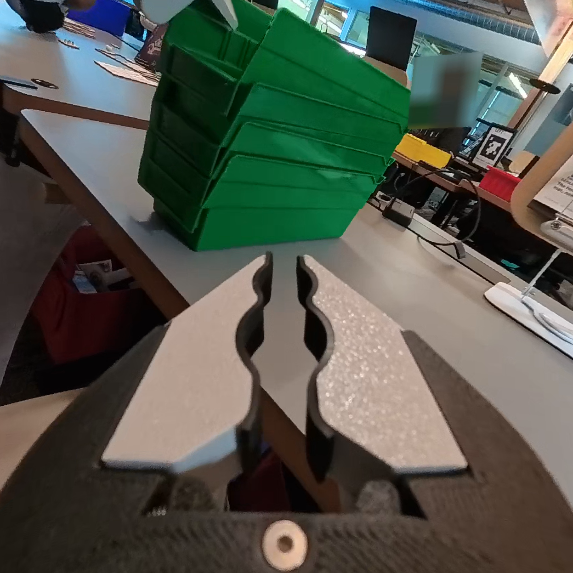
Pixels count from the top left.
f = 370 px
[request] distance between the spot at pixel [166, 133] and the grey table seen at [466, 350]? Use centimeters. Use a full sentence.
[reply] The distance of the spot at pixel [166, 133] from the grey table seen at [466, 350] is about 37.7 cm.
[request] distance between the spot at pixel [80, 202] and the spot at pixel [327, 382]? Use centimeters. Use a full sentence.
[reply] The distance of the spot at pixel [80, 202] from the spot at pixel [327, 382] is about 38.7 cm.
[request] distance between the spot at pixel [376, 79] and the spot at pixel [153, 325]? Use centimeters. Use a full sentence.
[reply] The distance of the spot at pixel [376, 79] from the spot at pixel [153, 325] is about 92.6 cm.
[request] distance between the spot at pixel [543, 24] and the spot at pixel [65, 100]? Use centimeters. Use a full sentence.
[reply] The distance of the spot at pixel [543, 24] from the spot at pixel [65, 100] is about 630.9 cm.
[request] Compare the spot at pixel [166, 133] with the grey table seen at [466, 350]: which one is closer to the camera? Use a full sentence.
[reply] In the depth comparison of the spot at pixel [166, 133] and the grey table seen at [466, 350], the closer one is the spot at pixel [166, 133].
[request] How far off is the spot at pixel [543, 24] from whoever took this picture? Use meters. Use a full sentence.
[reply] Measured from the camera, the spot at pixel [543, 24] is 4.717 m away.
